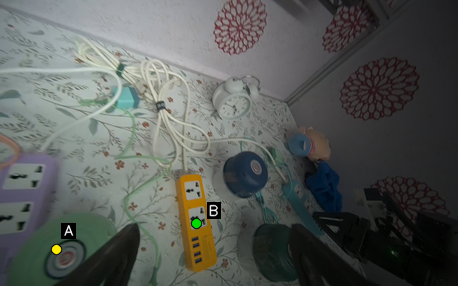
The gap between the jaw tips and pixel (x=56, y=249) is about 16 centimetres.
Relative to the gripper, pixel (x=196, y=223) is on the left.
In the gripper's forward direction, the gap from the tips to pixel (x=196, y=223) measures 14 centimetres.
